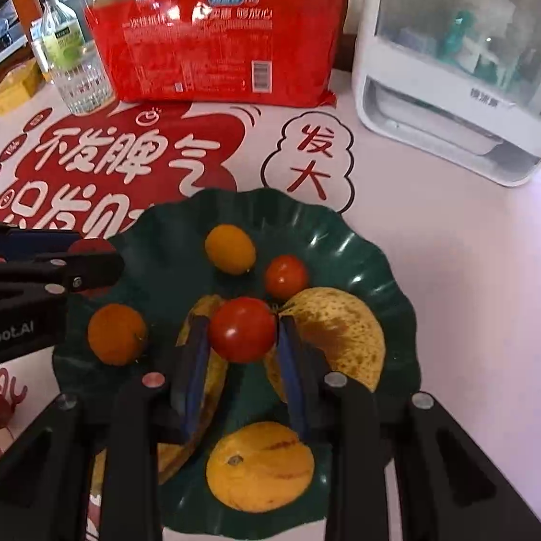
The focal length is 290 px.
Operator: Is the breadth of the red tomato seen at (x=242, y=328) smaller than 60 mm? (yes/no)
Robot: yes
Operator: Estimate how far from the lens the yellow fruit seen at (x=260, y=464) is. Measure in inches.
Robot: roughly 4.2 in
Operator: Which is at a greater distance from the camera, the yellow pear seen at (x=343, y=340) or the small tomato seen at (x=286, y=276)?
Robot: the small tomato
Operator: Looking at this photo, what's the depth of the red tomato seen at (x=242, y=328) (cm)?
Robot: roughly 10.7 cm
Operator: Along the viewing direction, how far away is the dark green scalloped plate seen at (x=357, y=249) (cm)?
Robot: roughly 19.2 cm
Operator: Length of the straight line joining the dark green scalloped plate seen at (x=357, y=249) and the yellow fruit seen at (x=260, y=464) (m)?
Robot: roughly 0.149 m
